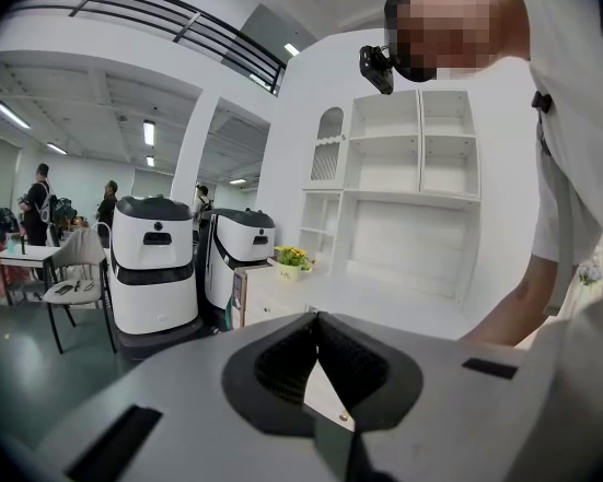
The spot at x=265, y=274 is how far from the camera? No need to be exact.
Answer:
~84 centimetres
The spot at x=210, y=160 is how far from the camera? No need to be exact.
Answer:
~437 centimetres
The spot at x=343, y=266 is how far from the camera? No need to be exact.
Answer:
~108 centimetres
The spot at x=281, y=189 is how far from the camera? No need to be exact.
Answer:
~177 centimetres
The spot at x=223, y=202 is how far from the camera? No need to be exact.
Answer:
~614 centimetres
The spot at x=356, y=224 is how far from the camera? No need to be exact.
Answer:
~117 centimetres
